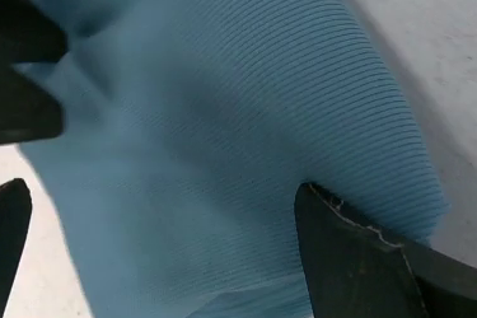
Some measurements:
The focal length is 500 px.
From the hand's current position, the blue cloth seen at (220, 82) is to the right.
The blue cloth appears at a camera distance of 17 cm.
